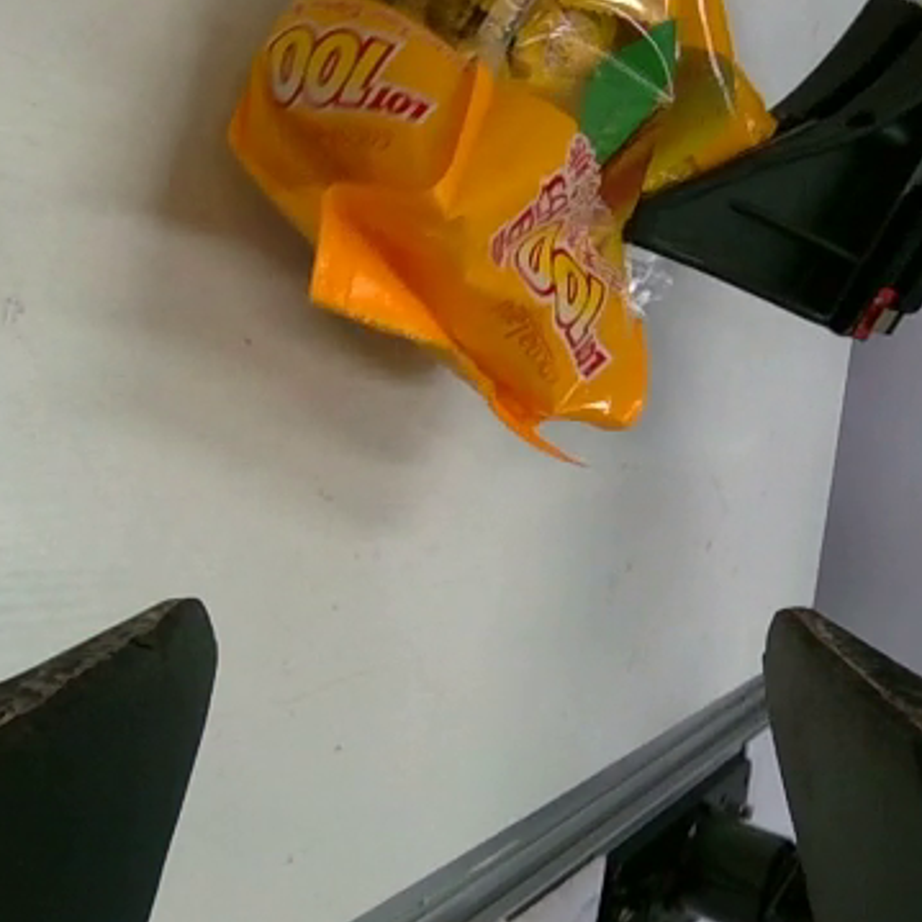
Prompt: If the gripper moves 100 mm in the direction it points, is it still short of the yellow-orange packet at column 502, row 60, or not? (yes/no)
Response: yes

